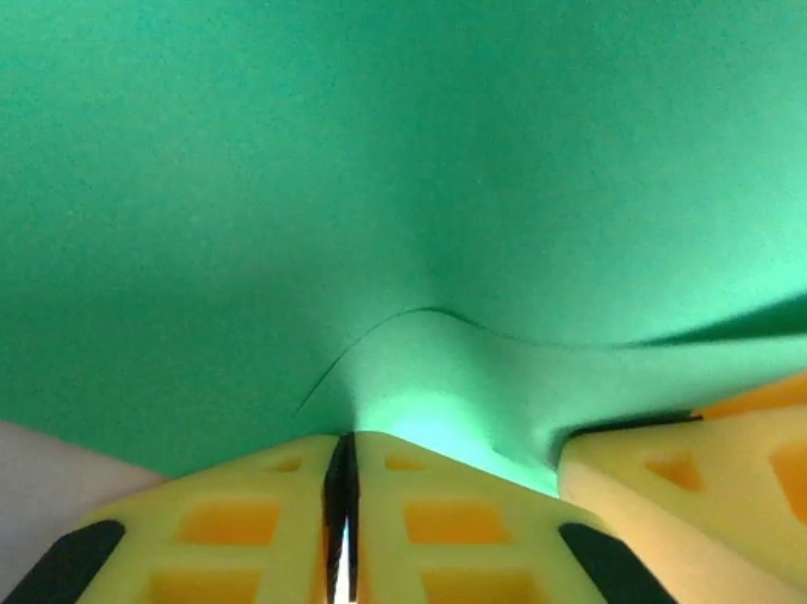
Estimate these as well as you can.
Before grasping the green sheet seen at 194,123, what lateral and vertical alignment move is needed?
0.013 m left, then 0.057 m up
